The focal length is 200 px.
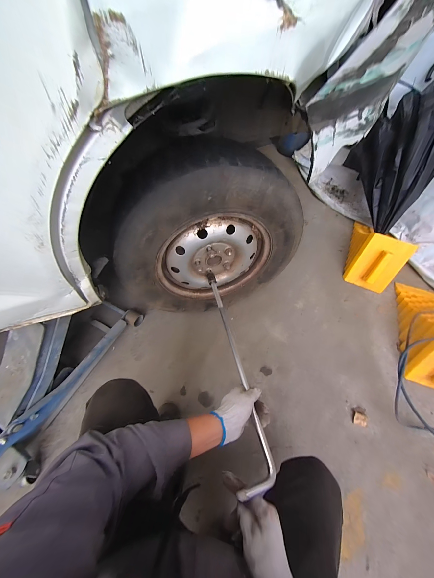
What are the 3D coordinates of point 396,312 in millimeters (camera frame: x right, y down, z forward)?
(828, 110, 934)

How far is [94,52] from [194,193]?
252mm

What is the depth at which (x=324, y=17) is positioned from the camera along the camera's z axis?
253mm

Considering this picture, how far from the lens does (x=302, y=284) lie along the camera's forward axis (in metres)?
1.00

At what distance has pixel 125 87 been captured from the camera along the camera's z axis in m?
0.23

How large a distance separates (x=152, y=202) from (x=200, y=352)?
60.8 centimetres

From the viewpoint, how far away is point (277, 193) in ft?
1.61

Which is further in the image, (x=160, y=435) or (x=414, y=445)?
(x=414, y=445)

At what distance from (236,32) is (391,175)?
42.06 inches

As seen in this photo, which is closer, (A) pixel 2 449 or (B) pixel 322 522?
(B) pixel 322 522

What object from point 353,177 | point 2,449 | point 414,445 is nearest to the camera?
point 2,449

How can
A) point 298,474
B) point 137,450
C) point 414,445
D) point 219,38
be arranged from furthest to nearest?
1. point 414,445
2. point 298,474
3. point 137,450
4. point 219,38

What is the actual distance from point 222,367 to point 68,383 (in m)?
0.55

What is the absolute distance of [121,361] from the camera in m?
0.81

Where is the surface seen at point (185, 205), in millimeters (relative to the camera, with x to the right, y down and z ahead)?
(-71, -186, 452)

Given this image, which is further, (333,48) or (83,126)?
(333,48)

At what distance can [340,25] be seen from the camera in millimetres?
310

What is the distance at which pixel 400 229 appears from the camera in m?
1.13

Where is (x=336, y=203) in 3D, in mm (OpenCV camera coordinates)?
(756, -542, 1279)

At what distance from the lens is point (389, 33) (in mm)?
340

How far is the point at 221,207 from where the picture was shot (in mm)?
481

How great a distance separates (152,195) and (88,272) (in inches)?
8.83

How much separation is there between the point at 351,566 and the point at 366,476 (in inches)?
8.78
